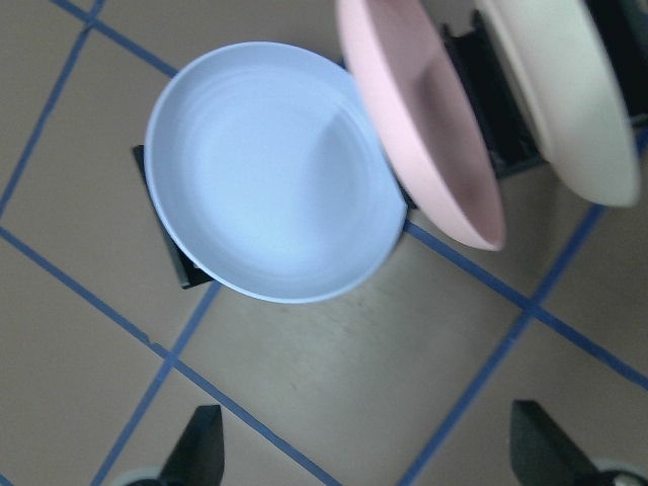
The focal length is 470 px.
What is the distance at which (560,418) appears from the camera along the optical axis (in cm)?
36.3

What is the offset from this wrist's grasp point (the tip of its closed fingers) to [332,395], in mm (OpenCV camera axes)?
(-8, 72, 239)

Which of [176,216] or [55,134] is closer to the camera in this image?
[176,216]

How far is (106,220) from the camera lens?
0.44 metres

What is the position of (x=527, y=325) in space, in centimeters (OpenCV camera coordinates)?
(15.5, 6.5, 36.6)

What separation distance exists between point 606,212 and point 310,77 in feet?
0.82

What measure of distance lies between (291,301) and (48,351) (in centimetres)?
26.9

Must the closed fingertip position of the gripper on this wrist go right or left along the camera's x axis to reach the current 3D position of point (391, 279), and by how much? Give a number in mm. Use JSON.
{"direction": "right", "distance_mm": 40}

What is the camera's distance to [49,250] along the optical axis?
1.498 ft

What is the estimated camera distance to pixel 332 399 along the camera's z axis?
1.312 ft

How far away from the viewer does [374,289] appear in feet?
1.27

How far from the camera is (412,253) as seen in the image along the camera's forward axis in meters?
0.38

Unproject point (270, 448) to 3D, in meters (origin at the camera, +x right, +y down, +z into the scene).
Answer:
(-0.051, 0.182, 0.414)

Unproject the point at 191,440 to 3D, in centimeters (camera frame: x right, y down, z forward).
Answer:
(-3.6, 5.2, 12.3)

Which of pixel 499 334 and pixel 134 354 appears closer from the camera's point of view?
pixel 499 334

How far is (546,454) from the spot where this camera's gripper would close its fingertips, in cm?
5.9

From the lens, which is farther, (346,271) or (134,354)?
(134,354)

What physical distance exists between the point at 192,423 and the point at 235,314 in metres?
0.28

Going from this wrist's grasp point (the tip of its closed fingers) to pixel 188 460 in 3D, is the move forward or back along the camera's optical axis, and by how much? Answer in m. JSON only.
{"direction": "back", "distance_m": 0.045}

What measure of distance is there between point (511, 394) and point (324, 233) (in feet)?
0.64

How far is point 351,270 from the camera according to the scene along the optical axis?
0.37 meters

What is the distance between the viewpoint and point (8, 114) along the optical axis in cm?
46.2

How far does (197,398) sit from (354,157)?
10.13 inches

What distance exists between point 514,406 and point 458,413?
0.26 m

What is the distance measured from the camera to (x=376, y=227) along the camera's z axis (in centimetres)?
36.8
